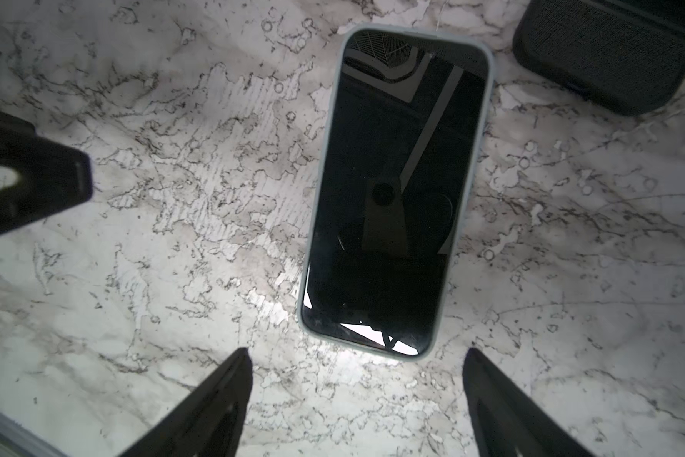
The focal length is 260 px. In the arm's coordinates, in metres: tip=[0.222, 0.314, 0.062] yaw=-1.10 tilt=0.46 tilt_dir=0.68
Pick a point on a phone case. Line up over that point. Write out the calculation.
Phone case: pixel (365, 26)
Going straight down, the gripper lands at: (364, 318)
Error right in the picture ≈ 0.001 m
Error up in the picture ≈ 0.137 m
Picture right, in the arm's axes = (cos(yaw), sin(yaw)) = (cos(-1.10), sin(-1.10)) = (0.454, -0.891)
Picture up, in the arm's axes = (-sin(yaw), cos(yaw)) = (0.891, 0.454)
Move = error right × picture right + error up × picture up = 0.001 × (0.454, -0.891) + 0.137 × (0.891, 0.454) = (0.123, 0.061) m
New position = tip + move = (0.222, 0.314) + (0.123, 0.061) = (0.345, 0.375) m
Distance to move = √(0.123² + 0.061²) = 0.137 m
Already lined up (within 0.02 m)? 0.137 ≥ 0.02, so no
